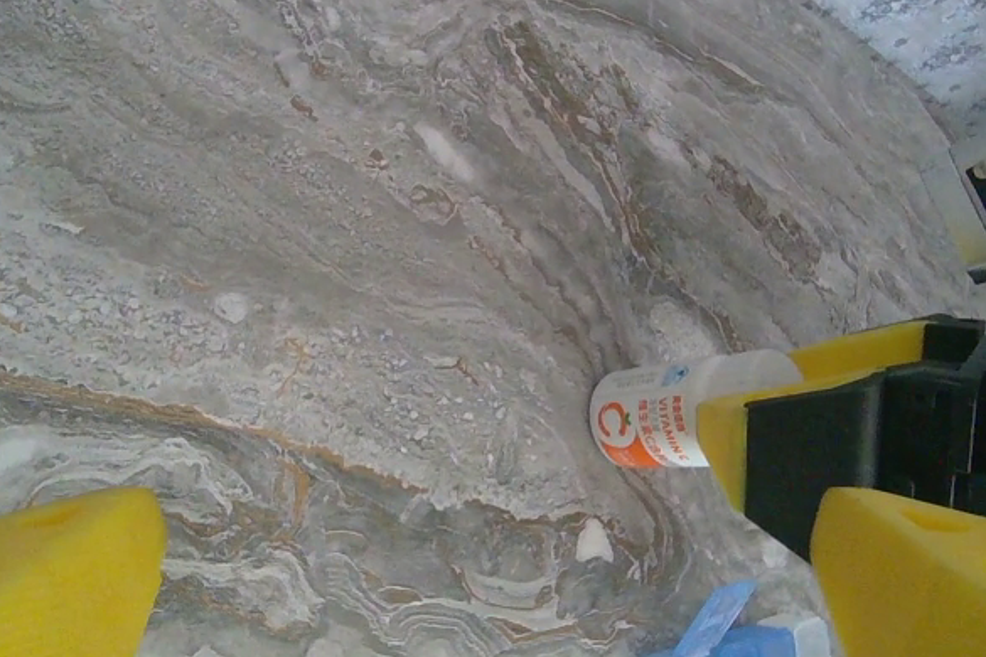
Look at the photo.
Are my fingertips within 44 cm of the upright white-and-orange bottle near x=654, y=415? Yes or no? yes
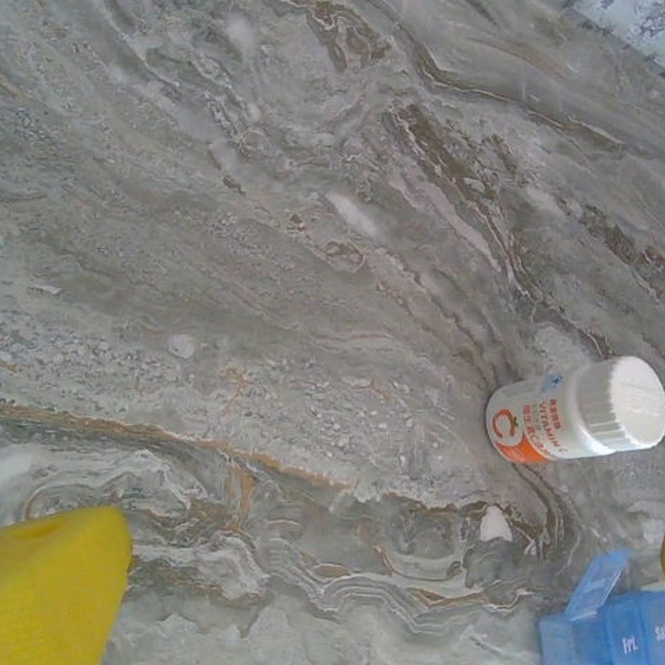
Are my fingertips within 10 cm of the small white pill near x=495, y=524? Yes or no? no
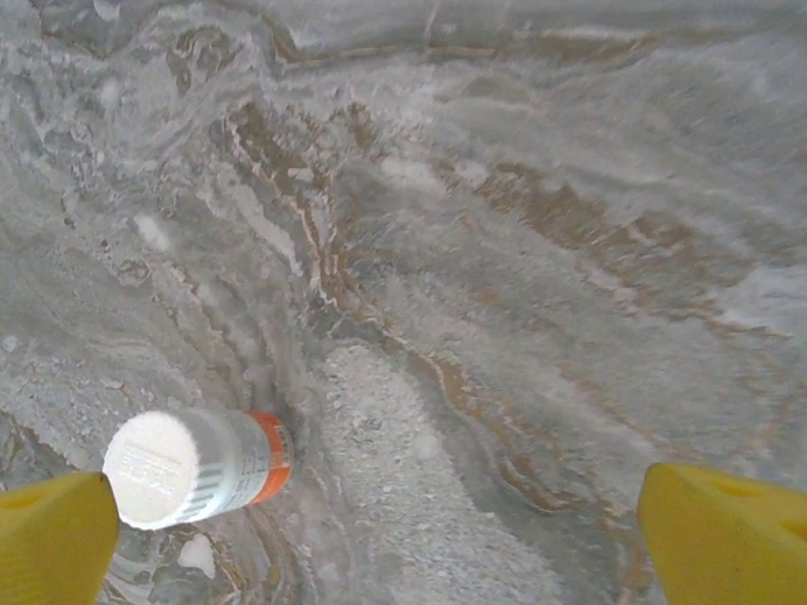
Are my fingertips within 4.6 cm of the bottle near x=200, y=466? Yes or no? no
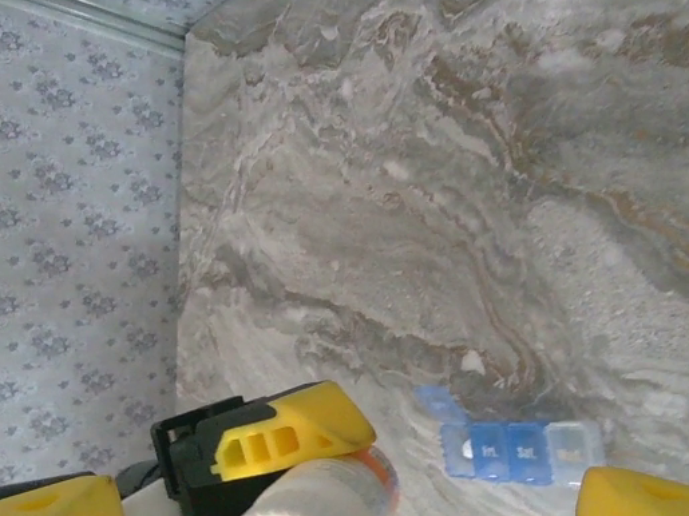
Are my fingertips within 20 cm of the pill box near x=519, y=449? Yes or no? no
